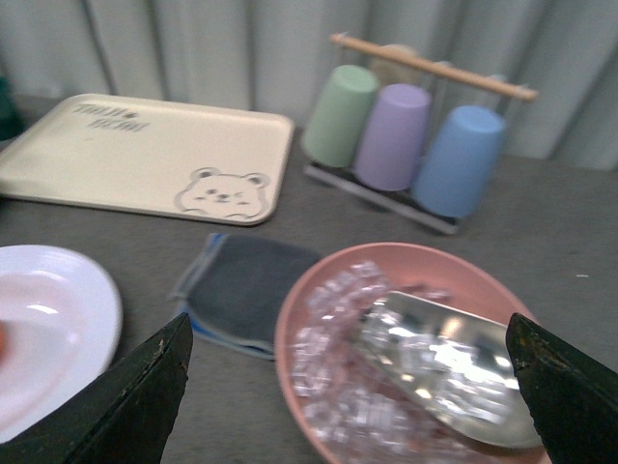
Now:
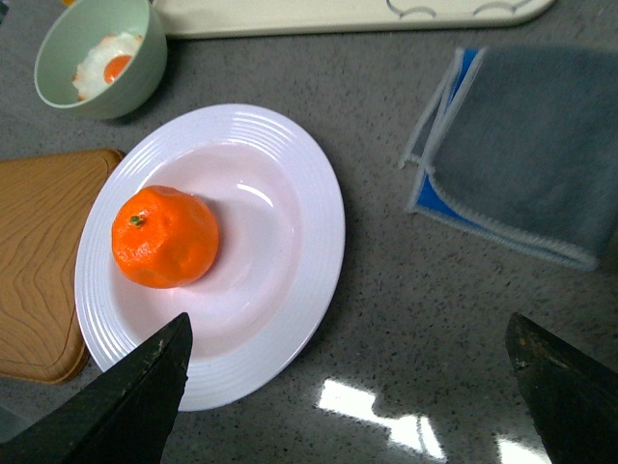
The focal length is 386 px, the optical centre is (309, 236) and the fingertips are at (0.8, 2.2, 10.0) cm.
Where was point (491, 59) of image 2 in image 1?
[230, 240]
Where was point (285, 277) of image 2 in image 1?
[56, 378]
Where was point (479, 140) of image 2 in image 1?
[220, 284]
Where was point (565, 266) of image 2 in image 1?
[265, 359]
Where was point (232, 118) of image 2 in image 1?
[37, 255]
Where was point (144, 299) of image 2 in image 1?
out of view
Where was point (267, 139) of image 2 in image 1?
[66, 271]
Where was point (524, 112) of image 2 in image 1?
[247, 270]
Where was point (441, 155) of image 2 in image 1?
[196, 291]
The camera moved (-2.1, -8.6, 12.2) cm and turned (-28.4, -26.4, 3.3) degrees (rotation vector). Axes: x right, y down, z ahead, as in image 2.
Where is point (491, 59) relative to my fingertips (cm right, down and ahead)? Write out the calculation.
Same point in image 1: (230, 240)
Lens distortion: small
Without the rotation = (230, 240) rotated by (28.4, 26.4, -3.3) degrees = (411, 27)
Parallax in x = 411 − 491 = -80 px
Pixels from centre = 411 − 309 = 102 px
Depth = (focal length × move right − pixels from centre × move ahead) ÷ parallax = (386 × (-2.1) − 102 × 12.2) ÷ (-80) = (-810.6 − 1244.4) ÷ (-80) = -2055 ÷ (-80) = 25.7 cm
Right of the camera ≈ 12.3 cm
Down from the camera ≈ -11.9 cm
Offset = (right, down, depth) − fingertips = (12.3, -11.9, 25.7) − (0.8, 2.2, 10.0) = (11.5, -14.1, 15.7) cm
If I closed now, would that point be between the fingertips? no
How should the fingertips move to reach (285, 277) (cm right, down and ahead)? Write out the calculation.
Same point in image 1: (56, 378)
Lens distortion: small
Without the rotation = (56, 378) rotated by (28.4, 26.4, -3.3) degrees = (273, 178)
Parallax in y = 178 − 277 = -99 px
Pixels from centre = 178 − 236 = -58 px
Depth = (focal length × move down − pixels from centre × move ahead) ÷ parallax = (386 × (-8.6) − (-58) × 12.2) ÷ (-99) = (-3319.6 − (-707.6)) ÷ (-99) = -2612 ÷ (-99) = 26.4 cm
Right of the camera = (x − centre x) × depth ÷ focal length = (285 − 309) × 26.4 ÷ 386 = -1.6 cm
Down from the camera = (y − centre y) × depth ÷ focal length = (277 − 236) × 26.4 ÷ 386 = 2.8 cm
Offset = (right, down, depth) − fingertips = (-1.6, 2.8, 26.4) − (0.8, 2.2, 10.0) = (-2.4, 0.6, 16.4) cm
If I closed now, would that point be between the fingertips? no
